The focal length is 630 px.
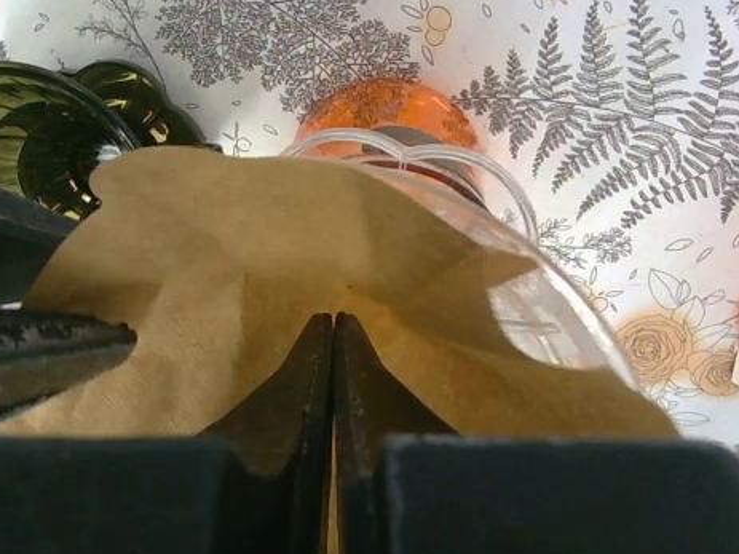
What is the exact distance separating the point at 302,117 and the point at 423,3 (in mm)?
73

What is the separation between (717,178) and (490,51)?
0.121m

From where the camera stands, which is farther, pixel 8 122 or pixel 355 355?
pixel 8 122

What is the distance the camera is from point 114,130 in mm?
213

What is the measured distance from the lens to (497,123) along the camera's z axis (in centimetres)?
28.5

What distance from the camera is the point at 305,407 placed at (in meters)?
0.089

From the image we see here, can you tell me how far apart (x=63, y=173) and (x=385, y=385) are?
0.250 meters

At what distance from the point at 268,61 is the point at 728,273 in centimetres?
24.1

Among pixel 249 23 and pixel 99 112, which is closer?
pixel 99 112

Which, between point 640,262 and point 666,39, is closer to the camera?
point 666,39

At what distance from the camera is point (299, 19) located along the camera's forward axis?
0.269m

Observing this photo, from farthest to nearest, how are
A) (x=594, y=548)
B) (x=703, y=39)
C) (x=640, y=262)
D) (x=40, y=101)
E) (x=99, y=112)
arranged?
(x=640, y=262) → (x=703, y=39) → (x=40, y=101) → (x=99, y=112) → (x=594, y=548)

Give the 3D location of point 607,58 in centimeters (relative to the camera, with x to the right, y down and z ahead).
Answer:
(10.3, -9.5, 27.2)

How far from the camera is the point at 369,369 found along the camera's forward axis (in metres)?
0.105

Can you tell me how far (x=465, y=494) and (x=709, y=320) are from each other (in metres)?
0.332

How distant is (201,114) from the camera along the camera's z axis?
28.7cm

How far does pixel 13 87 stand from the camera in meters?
0.214

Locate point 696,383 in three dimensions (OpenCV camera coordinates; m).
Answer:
(0.170, 0.055, 0.334)

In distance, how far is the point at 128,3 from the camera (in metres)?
0.268

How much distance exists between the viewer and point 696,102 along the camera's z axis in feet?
0.913

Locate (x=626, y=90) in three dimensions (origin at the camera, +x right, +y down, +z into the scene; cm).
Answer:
(11.3, -8.3, 27.7)

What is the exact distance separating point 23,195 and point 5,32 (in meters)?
0.076

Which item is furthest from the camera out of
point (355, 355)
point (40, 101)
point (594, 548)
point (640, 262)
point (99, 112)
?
point (640, 262)
